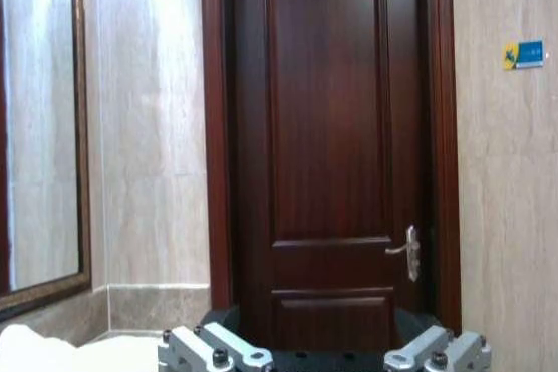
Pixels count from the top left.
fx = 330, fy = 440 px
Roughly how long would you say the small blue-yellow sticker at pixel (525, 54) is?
12 cm

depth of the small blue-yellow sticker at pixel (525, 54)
105 cm

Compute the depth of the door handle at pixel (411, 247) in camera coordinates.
116 cm

